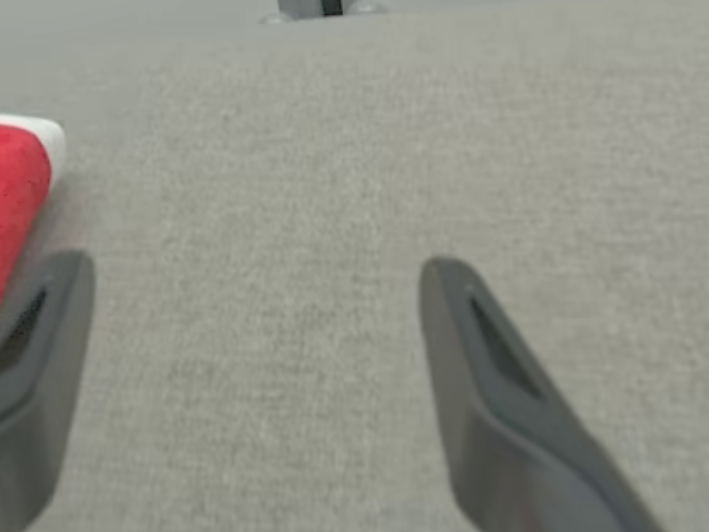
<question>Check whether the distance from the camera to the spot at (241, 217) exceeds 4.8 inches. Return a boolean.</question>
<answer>True</answer>
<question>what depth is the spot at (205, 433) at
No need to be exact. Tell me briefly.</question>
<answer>That's 8 inches.</answer>
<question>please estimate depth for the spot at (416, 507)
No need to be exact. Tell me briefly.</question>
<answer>Approximately 7 inches.</answer>
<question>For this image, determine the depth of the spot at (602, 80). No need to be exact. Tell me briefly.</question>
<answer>Its depth is about 12 inches.</answer>
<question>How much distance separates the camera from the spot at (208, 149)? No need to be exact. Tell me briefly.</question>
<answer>It's roughly 11 inches from the lens.</answer>
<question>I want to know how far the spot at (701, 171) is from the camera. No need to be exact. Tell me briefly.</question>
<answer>I'd say 10 inches.</answer>
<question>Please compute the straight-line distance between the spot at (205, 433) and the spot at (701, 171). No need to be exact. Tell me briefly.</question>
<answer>The distance is about 6 inches.</answer>
